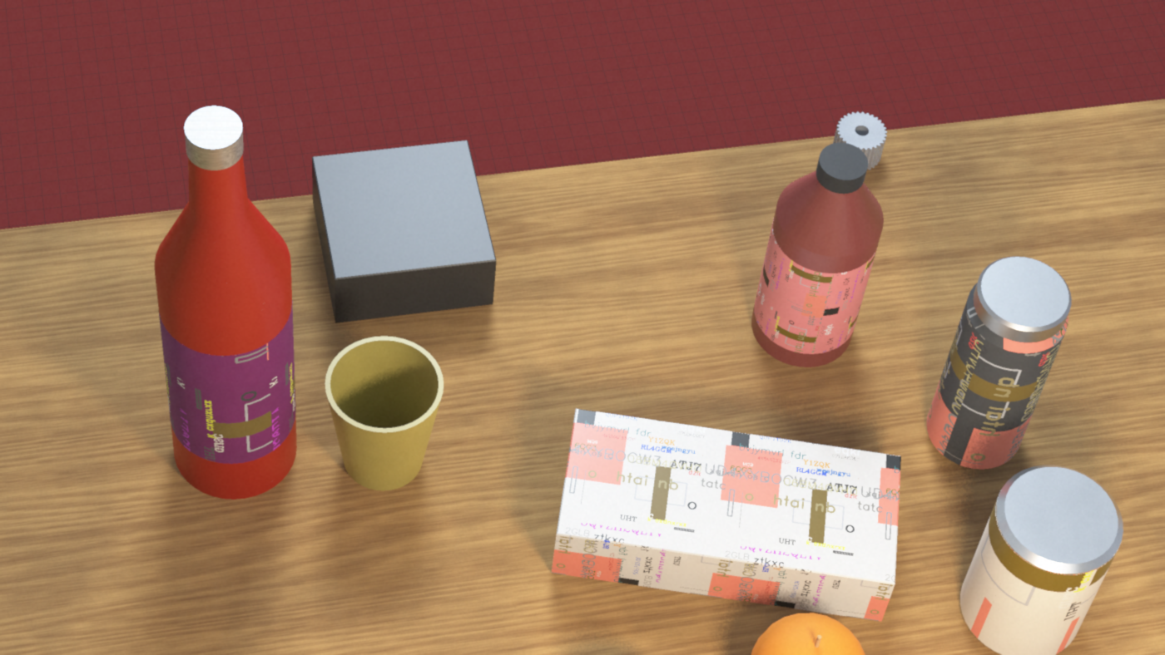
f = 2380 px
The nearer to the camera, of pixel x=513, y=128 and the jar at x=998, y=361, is the jar at x=998, y=361.
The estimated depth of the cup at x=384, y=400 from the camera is 1.48 meters.
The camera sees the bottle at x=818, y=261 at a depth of 1.47 meters.
